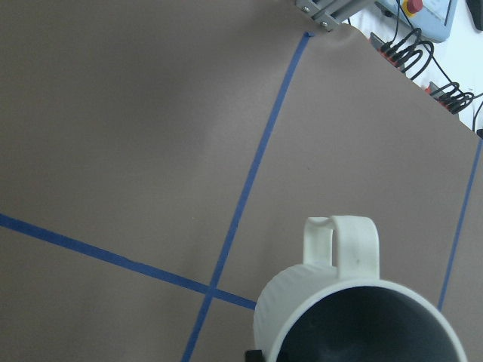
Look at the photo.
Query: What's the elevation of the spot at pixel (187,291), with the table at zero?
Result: 0.0 centimetres
